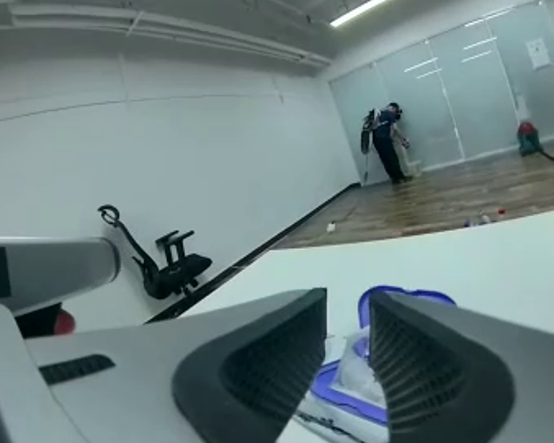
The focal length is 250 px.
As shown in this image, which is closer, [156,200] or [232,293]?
[232,293]

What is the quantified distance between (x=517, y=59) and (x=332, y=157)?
12.118 feet

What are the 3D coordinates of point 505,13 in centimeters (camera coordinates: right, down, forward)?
(337.4, -315.6, 187.9)

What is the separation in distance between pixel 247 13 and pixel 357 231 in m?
3.550

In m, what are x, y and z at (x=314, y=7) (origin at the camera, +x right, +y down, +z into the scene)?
(0.449, -3.648, 3.271)

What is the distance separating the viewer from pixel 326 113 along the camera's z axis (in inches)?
178.05

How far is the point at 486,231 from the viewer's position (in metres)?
0.321

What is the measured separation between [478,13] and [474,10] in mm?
81

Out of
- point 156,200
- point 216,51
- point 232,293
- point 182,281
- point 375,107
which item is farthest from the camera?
point 375,107

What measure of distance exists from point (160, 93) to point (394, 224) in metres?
2.909

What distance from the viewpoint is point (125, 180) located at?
2.276 meters

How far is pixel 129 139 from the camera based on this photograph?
2318mm

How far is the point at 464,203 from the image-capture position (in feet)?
6.528

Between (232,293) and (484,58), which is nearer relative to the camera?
(232,293)

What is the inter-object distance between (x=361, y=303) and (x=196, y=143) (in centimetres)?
291.9

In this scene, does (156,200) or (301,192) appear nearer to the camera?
(156,200)

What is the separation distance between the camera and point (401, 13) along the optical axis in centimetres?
298.7

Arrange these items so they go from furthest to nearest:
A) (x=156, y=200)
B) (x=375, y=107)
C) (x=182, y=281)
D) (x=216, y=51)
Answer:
(x=375, y=107)
(x=216, y=51)
(x=156, y=200)
(x=182, y=281)

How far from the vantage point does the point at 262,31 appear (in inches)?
128.98

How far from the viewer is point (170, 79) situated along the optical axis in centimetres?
261.2

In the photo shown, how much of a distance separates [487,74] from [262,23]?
3.791 meters

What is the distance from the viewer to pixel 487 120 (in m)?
2.770

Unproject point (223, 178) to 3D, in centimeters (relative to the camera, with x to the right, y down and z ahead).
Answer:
(-65.6, -49.5, 300.1)
